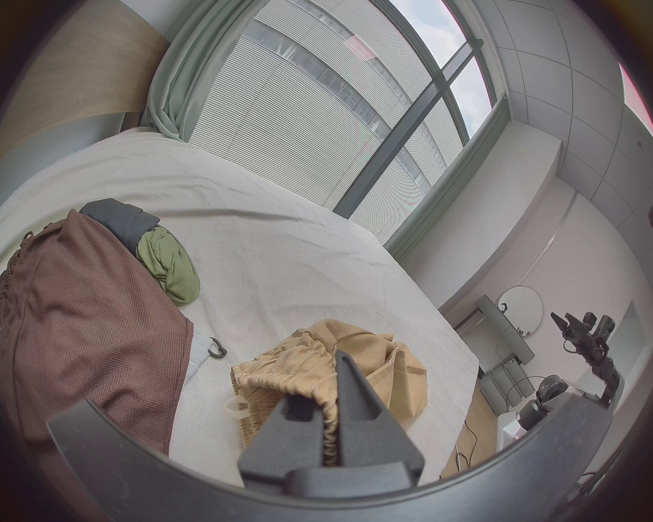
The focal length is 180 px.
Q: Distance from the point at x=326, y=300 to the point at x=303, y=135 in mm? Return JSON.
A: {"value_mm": 1137}
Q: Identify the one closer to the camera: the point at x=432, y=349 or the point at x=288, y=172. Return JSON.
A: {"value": "point at x=432, y=349"}
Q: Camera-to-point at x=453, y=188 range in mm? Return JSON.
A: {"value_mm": 1647}
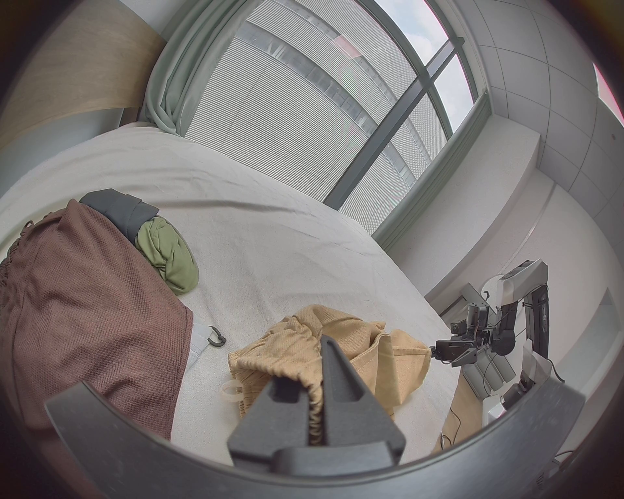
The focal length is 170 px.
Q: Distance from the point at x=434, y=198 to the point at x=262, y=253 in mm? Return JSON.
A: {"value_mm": 2276}
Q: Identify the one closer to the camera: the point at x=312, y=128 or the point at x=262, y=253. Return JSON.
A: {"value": "point at x=262, y=253"}
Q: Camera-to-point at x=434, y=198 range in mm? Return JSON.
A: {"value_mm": 1783}
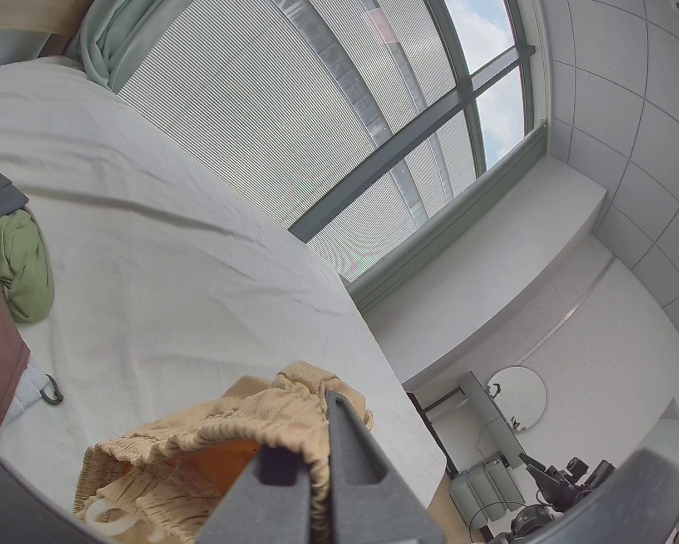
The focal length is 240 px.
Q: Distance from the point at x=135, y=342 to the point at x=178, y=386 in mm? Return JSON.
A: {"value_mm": 84}
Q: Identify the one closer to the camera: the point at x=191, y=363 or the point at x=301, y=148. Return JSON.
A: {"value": "point at x=191, y=363"}
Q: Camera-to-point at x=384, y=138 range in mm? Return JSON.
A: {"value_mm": 1426}
